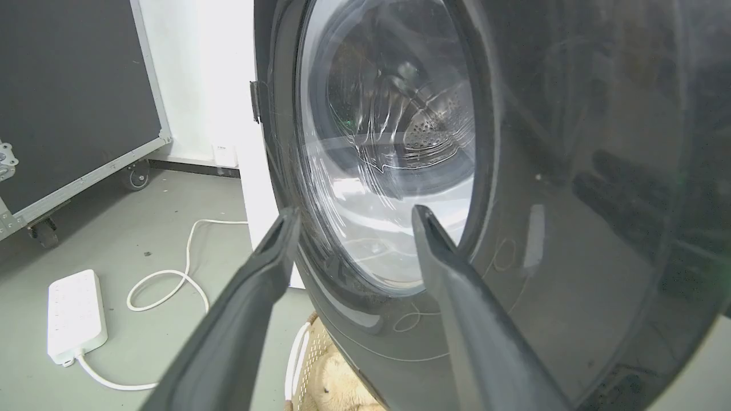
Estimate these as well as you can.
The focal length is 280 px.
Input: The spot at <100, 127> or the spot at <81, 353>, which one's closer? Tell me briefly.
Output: The spot at <81, 353>, by the look of it.
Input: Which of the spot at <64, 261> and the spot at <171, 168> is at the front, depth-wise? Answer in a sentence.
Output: The spot at <64, 261> is in front.
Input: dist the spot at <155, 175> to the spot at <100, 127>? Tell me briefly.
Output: roughly 37.5 cm
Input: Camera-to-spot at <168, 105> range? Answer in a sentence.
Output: It's roughly 107.4 cm from the lens.
